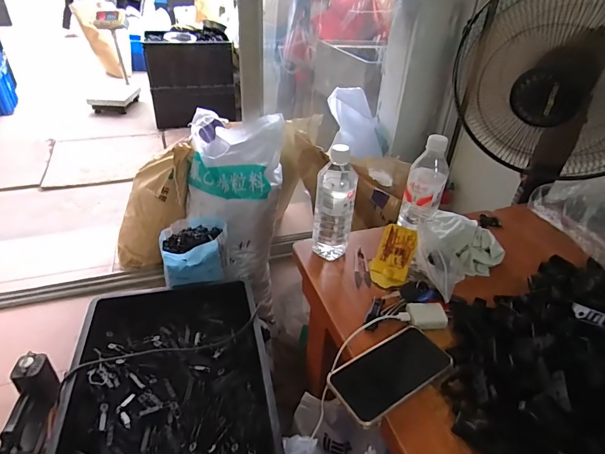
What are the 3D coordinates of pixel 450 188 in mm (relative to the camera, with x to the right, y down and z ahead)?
(675, -175, 1708)

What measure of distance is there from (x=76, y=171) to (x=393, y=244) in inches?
88.13

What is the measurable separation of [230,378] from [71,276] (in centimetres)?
99.5

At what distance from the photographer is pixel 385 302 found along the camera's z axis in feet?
2.020

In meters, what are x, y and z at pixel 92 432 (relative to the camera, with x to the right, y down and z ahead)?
(-0.426, 0.415, 0.759)

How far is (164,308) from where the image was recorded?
1.048 metres

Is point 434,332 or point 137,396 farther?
point 137,396

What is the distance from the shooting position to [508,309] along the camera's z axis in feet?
1.829

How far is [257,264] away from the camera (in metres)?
1.305

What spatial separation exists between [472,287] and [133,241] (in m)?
1.242

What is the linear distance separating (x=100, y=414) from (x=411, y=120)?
157.2cm

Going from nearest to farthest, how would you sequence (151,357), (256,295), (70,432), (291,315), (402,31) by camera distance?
(70,432) < (151,357) < (291,315) < (256,295) < (402,31)

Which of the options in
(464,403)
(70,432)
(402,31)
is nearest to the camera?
(464,403)

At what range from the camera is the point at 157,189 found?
4.152ft

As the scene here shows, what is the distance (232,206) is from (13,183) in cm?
173.1

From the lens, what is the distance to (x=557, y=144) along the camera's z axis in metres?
0.905

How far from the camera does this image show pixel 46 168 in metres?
2.261

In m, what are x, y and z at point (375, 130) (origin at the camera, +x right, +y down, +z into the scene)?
(0.358, -0.478, 1.848)

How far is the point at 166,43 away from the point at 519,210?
2.407 m

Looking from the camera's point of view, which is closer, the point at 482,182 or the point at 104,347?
the point at 104,347

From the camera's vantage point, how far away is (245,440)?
0.764 meters

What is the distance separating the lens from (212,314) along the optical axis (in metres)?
1.038

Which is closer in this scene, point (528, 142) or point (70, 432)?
point (70, 432)
